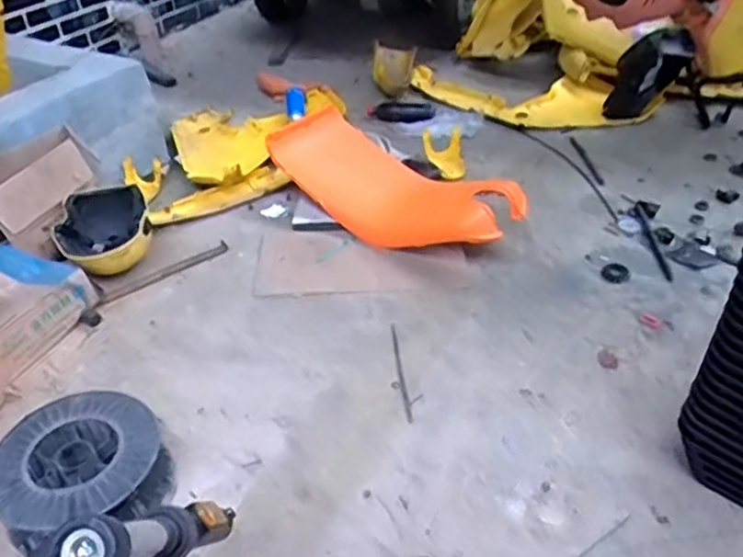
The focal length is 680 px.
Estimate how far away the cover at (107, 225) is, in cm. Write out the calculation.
Opposite edges: (50, 231), (152, 232)
Real span: about 22.5 cm
Span in pixels = sqrt((152 - 50)^2 + (232 - 231)^2) = 102 px
Depth = focal length * real span / span in pixels = 680 * 22.5 / 102 = 150.0 cm
